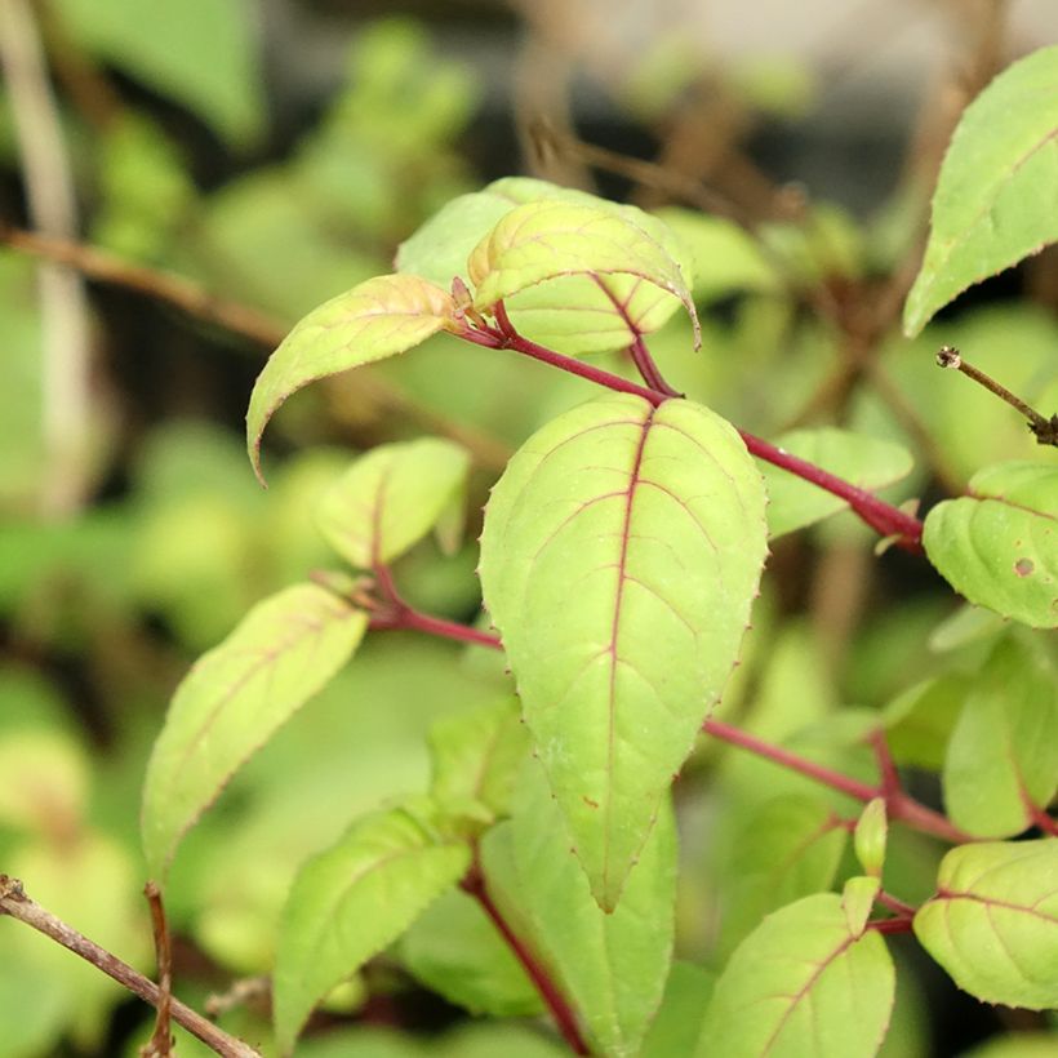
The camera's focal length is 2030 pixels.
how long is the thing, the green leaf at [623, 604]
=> ~3.9cm
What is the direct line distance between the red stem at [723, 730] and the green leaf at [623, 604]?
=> ~5.1cm
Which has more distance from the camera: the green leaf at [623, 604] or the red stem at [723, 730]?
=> the red stem
